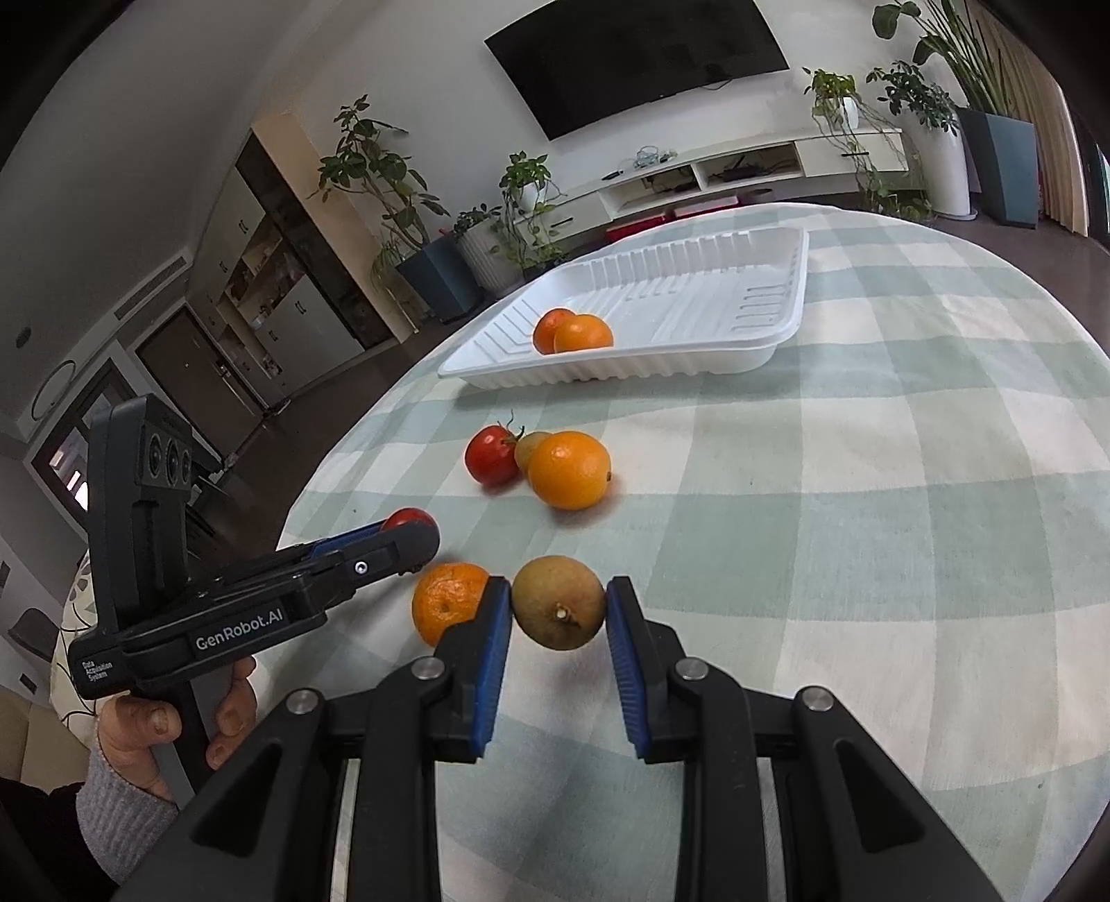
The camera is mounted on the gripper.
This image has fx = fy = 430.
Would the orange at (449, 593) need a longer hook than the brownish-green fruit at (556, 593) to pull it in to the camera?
yes
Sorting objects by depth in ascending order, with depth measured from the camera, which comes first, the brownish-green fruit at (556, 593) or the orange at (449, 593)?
the brownish-green fruit
